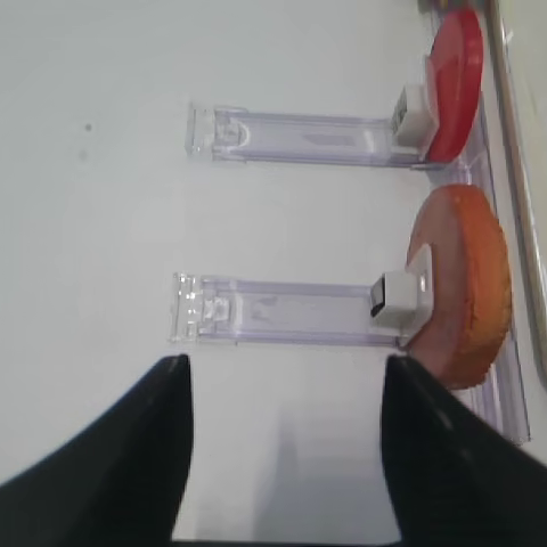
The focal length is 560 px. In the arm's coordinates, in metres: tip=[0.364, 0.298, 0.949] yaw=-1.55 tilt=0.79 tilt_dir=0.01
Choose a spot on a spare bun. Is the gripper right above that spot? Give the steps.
Spare bun: at (467, 286)
Going straight down, the gripper lands at: (278, 443)
Offset right in the image ~ 0.073 m
Offset up in the image ~ 0.051 m
Image right, in the arm's axes = (cos(yaw), sin(yaw)) = (cos(-1.55), sin(-1.55)) = (0.021, -1.000)
Image up, in the arm's axes = (-sin(yaw), cos(yaw)) = (1.000, 0.021)
Move = offset right * image right + offset up * image up = 0.073 * (0.021, -1.000) + 0.051 * (1.000, 0.021) = (0.053, -0.072) m
New position = tip + move = (0.364, 0.298) + (0.053, -0.072) = (0.417, 0.226) m
Distance to move = sqrt(0.053**2 + (-0.072)**2) = 0.089 m
Lined up (within 0.02 m)? 0.089 >= 0.02, so no
